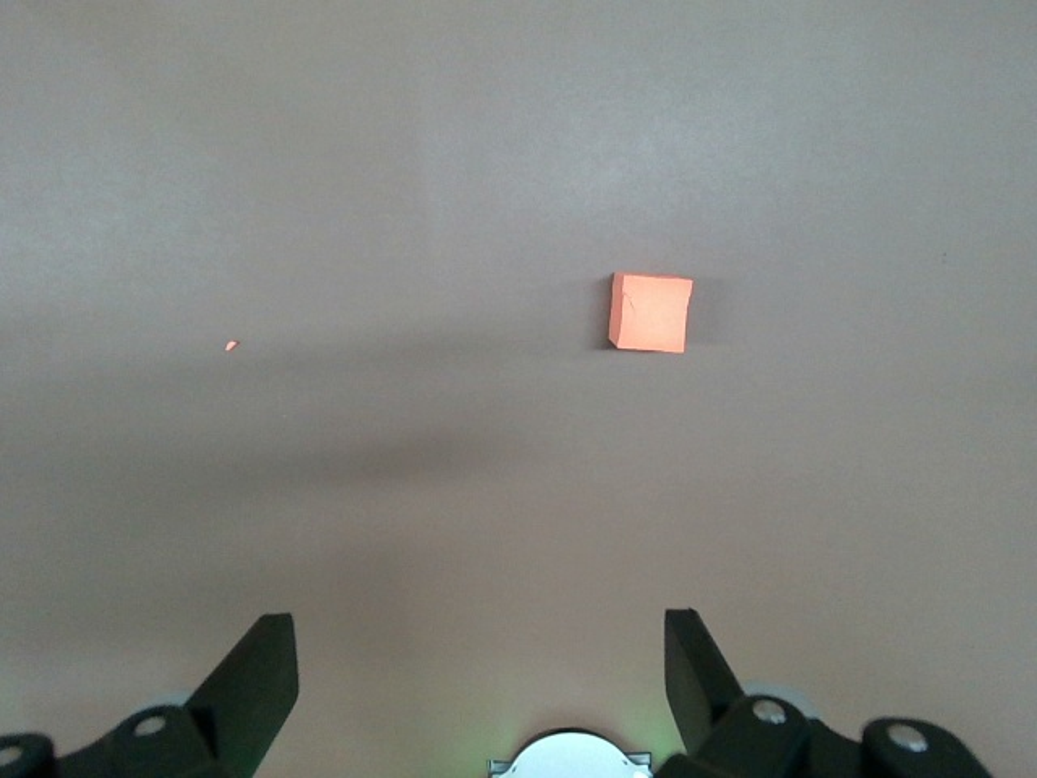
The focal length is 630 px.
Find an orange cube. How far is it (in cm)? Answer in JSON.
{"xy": [648, 313], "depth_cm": 53.2}
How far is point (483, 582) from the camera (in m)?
0.660
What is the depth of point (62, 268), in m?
0.587
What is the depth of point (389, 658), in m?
0.685
